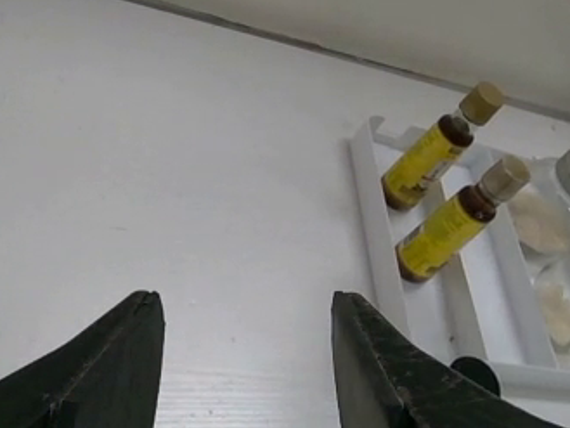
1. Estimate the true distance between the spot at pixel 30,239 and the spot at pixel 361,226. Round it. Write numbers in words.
Thirty centimetres
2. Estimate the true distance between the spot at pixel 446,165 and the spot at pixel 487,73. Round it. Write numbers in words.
Thirty-two centimetres
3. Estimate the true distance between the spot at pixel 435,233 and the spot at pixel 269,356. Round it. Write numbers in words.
Eighteen centimetres
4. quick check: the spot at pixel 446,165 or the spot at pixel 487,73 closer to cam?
The spot at pixel 446,165
